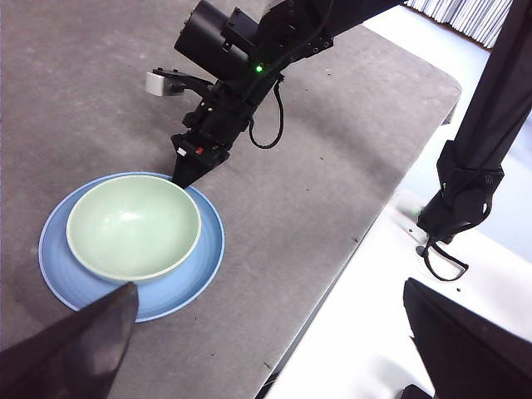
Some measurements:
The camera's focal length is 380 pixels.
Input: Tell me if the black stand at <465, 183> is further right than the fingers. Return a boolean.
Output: True
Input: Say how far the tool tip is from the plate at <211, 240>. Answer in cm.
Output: 35.6 cm.
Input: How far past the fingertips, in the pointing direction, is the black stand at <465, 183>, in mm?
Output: 355 mm.
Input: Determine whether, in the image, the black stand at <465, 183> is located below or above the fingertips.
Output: Above.
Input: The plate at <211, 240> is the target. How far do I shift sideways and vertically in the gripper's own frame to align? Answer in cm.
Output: 7.7 cm left / 14.1 cm down.
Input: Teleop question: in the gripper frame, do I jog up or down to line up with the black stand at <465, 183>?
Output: Down.
